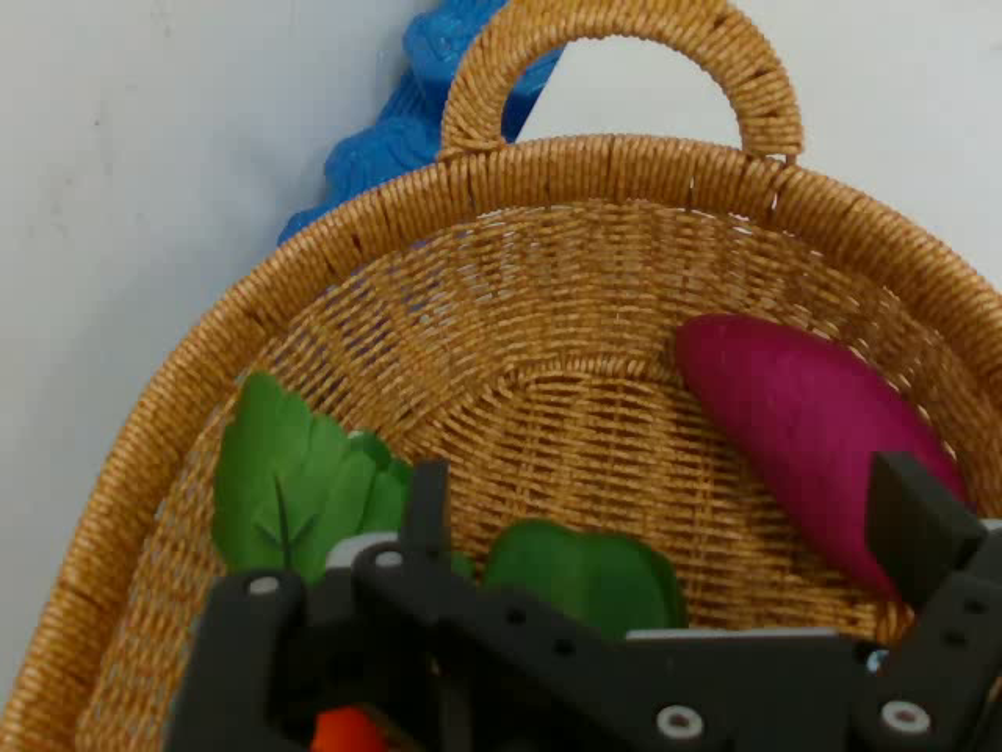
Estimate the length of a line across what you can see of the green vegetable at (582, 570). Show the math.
Actual size ≈ 5.2 cm
Endpoints: (499, 536), (686, 614)
Size in the image = √((686 - 499)² + (614 - 536)²) = 203 px
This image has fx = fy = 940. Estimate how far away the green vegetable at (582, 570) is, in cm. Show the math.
Depth = focal length · actual size / size in the image = 940 · 5.2 / 203 = 24.1 cm
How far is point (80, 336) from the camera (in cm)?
40.5
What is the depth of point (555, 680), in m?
0.102
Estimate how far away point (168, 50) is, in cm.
44.5
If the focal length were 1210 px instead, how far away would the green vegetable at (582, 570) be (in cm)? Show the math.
Depth = focal length · actual size / size in the image = 1210 · 5.2 / 203 = 31.0 cm
